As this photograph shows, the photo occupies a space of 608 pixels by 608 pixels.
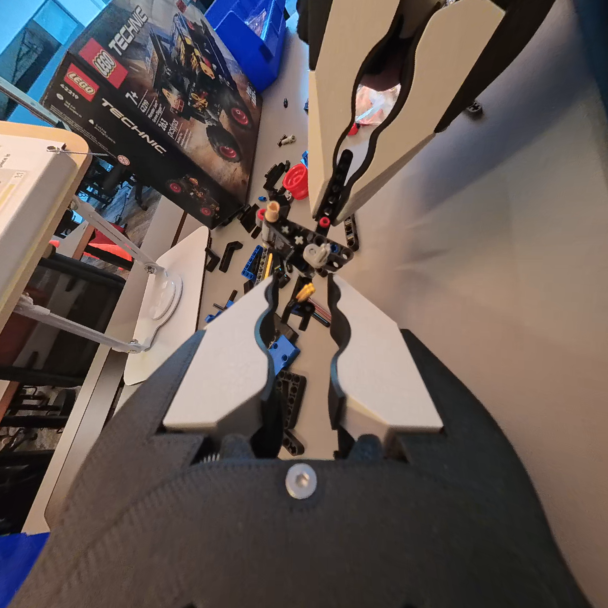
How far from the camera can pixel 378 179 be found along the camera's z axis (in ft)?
0.428

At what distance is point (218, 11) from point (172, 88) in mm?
415

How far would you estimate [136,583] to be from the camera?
0.038 meters

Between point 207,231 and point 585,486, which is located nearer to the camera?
point 585,486

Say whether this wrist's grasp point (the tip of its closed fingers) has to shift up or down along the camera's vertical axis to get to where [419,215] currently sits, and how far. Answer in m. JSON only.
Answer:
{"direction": "up", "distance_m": 0.051}

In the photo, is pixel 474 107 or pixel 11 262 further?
pixel 11 262

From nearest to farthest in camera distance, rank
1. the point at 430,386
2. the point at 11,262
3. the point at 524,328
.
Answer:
the point at 430,386 < the point at 524,328 < the point at 11,262

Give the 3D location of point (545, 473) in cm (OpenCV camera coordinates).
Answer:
(10.5, 7.4, 11.1)

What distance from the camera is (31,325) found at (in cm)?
101.4

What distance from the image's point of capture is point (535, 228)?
0.146m

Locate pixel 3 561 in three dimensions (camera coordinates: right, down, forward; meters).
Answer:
(-0.255, 0.219, 0.217)

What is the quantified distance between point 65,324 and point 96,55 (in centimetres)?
25.4

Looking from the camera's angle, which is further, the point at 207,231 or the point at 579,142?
the point at 207,231

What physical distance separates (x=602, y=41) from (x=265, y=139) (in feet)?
1.144

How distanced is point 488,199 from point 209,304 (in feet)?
0.957

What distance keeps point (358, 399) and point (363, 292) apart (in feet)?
0.448

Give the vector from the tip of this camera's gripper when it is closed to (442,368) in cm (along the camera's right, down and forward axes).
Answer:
(4.2, 3.5, -7.4)

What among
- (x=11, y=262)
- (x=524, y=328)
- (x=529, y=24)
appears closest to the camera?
(x=529, y=24)

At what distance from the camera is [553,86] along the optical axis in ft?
0.550

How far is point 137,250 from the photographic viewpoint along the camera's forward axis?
384 mm

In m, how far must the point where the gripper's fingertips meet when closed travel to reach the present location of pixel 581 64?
0.223

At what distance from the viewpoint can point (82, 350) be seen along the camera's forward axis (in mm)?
1131

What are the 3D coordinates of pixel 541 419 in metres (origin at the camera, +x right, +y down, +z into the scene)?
(0.110, 0.053, 0.118)

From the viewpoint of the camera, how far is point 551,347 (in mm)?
124

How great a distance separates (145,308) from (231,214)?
0.702ft

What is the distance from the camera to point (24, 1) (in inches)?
172.89

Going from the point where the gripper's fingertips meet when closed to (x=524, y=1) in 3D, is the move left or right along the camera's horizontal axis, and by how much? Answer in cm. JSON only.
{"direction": "right", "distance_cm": 8.1}
